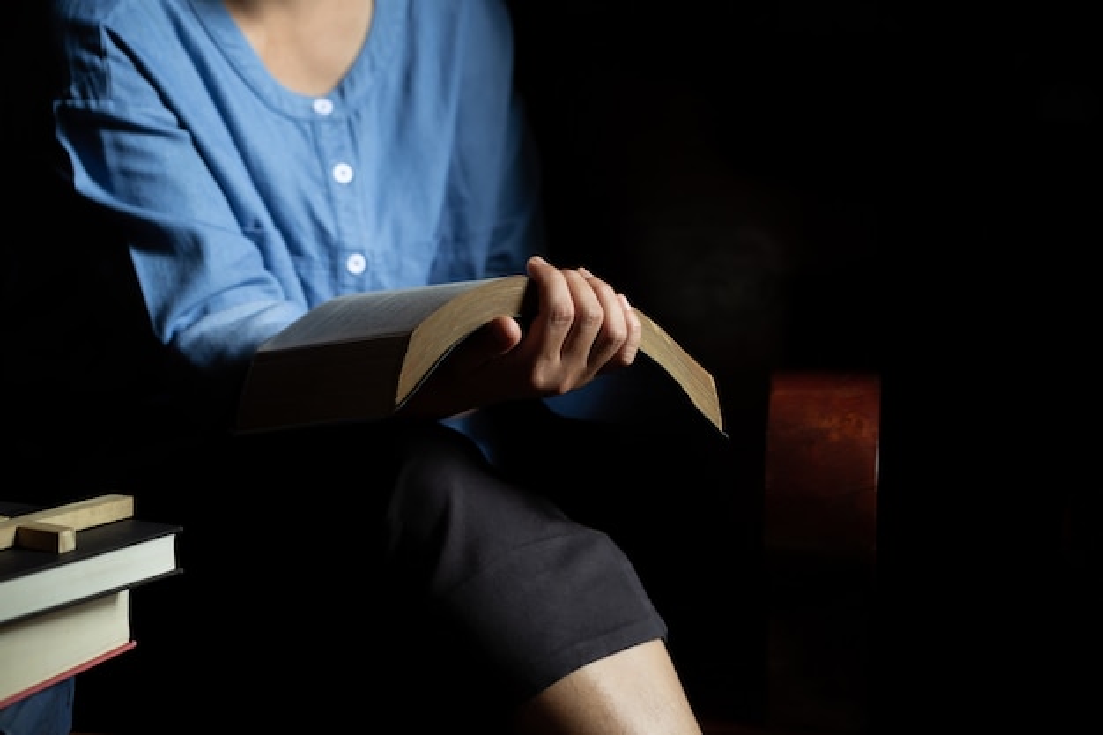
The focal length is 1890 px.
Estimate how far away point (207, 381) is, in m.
1.530
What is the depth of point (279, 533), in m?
1.475
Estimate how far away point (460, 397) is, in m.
1.464
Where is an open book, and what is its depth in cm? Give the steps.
Position in the image: (404, 353)
Opposite edges: (252, 363), (668, 335)
Apparent span = sqrt((668 - 252)**2 + (363 - 335)**2) = 417 px
Real span ~ 29.0 cm
Distance from the camera = focal length * real span / apparent span = 1890 * 29.0 / 417 = 131.4 cm
